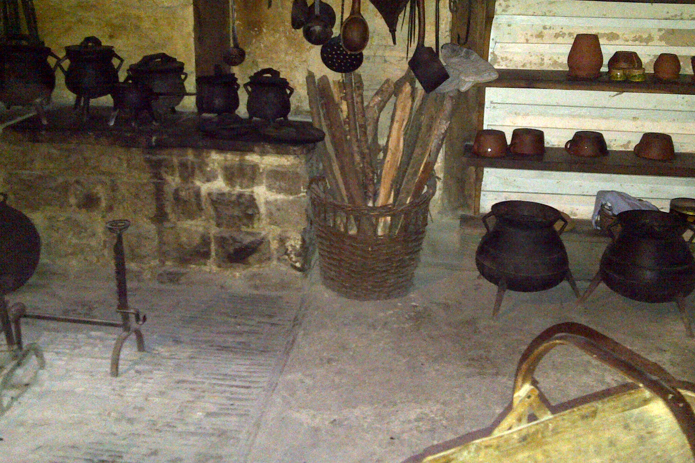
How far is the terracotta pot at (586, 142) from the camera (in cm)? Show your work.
Opposite edges: (564, 146), (607, 149)
True span: about 24.4 cm
Apparent span = sqrt((607 - 564)^2 + (149 - 146)^2) = 43 px
Focal length: about 700 px
Distance from the camera = focal length * true span / apparent span = 700 * 24.4 / 43 = 397.2 cm
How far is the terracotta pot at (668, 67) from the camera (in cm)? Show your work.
Opposite edges: (667, 53), (667, 81)
True span: about 15.3 cm
Apparent span = 81 - 53 = 28 px
Distance from the camera = focal length * true span / apparent span = 700 * 15.3 / 28 = 382.5 cm
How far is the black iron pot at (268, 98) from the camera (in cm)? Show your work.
Opposite edges: (268, 67), (268, 121)
True span: about 29.8 cm
Apparent span = 121 - 67 = 54 px
Distance from the camera = focal length * true span / apparent span = 700 * 29.8 / 54 = 386.3 cm
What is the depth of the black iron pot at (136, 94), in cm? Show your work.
Opposite edges: (111, 96), (156, 96)
True span: about 24.4 cm
Apparent span = 156 - 111 = 45 px
Distance from the camera = focal length * true span / apparent span = 700 * 24.4 / 45 = 379.6 cm
